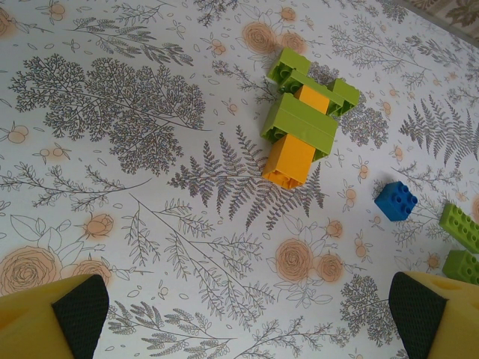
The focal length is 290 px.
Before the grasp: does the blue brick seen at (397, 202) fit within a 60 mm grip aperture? Yes.
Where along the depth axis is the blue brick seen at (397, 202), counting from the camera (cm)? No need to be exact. ~31 cm.
